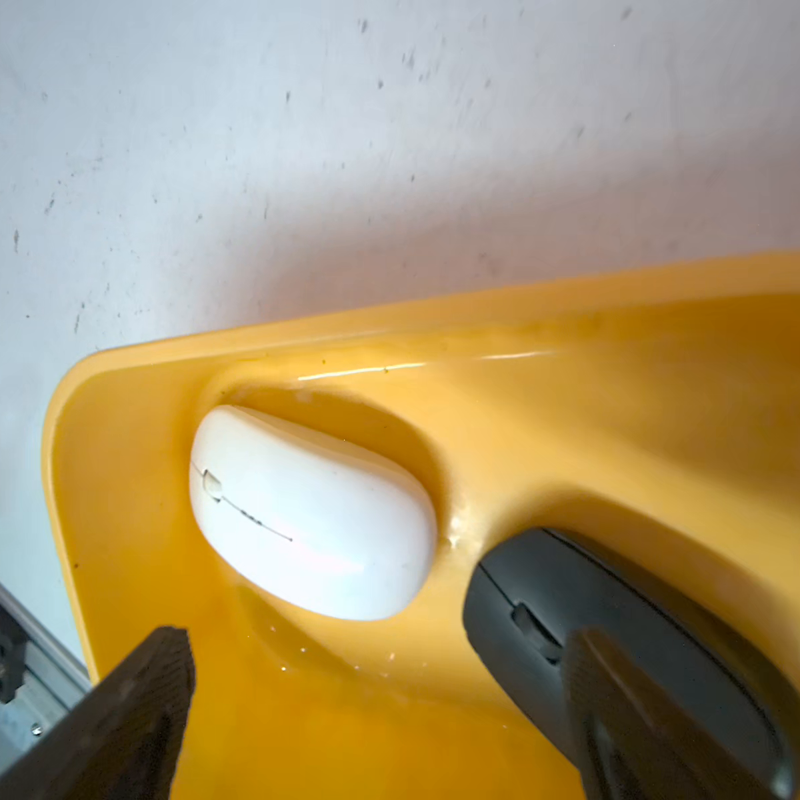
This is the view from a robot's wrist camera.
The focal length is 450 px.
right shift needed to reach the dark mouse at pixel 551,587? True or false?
true

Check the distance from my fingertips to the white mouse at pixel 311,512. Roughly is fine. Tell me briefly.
Estimated at 7 cm.

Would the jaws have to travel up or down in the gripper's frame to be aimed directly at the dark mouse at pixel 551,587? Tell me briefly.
Go down.

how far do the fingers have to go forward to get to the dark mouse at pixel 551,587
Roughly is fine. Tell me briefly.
Around 4 cm forward.

